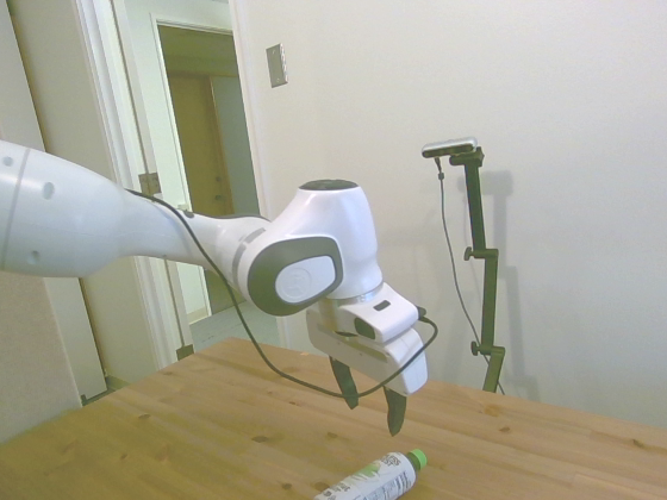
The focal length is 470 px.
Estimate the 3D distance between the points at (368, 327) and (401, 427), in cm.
19.0
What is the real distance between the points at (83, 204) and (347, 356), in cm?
37.9
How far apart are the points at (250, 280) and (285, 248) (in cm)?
4.9
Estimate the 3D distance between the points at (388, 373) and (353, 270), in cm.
13.3
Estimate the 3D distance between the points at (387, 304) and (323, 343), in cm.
15.0
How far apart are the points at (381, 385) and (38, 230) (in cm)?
42.5
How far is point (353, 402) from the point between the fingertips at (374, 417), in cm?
4.1
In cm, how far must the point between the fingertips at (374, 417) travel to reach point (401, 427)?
4.9
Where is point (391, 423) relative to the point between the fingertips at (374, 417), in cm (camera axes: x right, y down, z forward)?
1.4, -0.7, -5.3
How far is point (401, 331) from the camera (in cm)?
53.6
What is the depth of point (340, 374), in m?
0.685
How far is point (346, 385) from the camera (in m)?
0.687
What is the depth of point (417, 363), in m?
0.547
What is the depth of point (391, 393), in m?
0.594
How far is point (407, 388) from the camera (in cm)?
54.8
